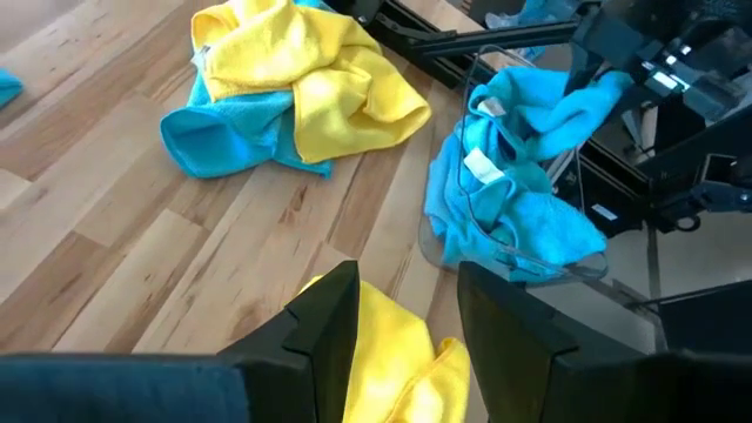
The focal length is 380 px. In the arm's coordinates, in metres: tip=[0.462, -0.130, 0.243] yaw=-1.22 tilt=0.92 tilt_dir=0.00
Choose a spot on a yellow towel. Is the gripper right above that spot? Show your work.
Yellow towel: at (286, 46)
Spot straight below the gripper: (266, 370)
Gap right in the image ≈ -0.034 m, after correcting for the viewing angle (in raw pixels, the point is right of the landing spot)
Gap up in the image ≈ 0.306 m
Image right, in the arm's axes = (cos(yaw), sin(yaw)) = (cos(-1.22), sin(-1.22)) = (0.344, -0.939)
Image up, in the arm's axes = (-sin(yaw), cos(yaw)) = (0.939, 0.344)
Move = gap right × image right + gap up × image up = -0.034 × (0.344, -0.939) + 0.306 × (0.939, 0.344) = (0.276, 0.137) m
Target = tip + move = (0.462, -0.130) + (0.276, 0.137) = (0.738, 0.007) m
Distance to move = √(0.276² + 0.137²) = 0.308 m
Lined up (within 0.02 m)? 0.308 ≥ 0.02, so no
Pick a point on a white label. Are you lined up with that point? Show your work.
White label: at (478, 163)
Spot straight below the gripper: (266, 370)
Gap right in the image ≈ 0.158 m
Gap up in the image ≈ 0.184 m
Image right, in the arm's axes = (cos(yaw), sin(yaw)) = (cos(-1.22), sin(-1.22)) = (0.344, -0.939)
Image up, in the arm's axes = (-sin(yaw), cos(yaw)) = (0.939, 0.344)
Move = gap right × image right + gap up × image up = 0.158 × (0.344, -0.939) + 0.184 × (0.939, 0.344) = (0.227, -0.085) m
Target = tip + move = (0.462, -0.130) + (0.227, -0.085) = (0.689, -0.215) m
Distance to move = √(0.227² + (-0.085)²) = 0.242 m
Lined up (within 0.02 m)? 0.242 ≥ 0.02, so no
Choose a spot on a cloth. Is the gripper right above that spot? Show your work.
Cloth: at (495, 209)
Spot straight below the gripper: (266, 370)
Gap right in the image ≈ 0.182 m
Gap up in the image ≈ 0.145 m
Image right, in the arm's axes = (cos(yaw), sin(yaw)) = (cos(-1.22), sin(-1.22)) = (0.344, -0.939)
Image up, in the arm's axes = (-sin(yaw), cos(yaw)) = (0.939, 0.344)
Move = gap right × image right + gap up × image up = 0.182 × (0.344, -0.939) + 0.145 × (0.939, 0.344) = (0.199, -0.121) m
Target = tip + move = (0.462, -0.130) + (0.199, -0.121) = (0.661, -0.251) m
Distance to move = √(0.199² + (-0.121)²) = 0.233 m
Lined up (within 0.02 m)? 0.233 ≥ 0.02, so no
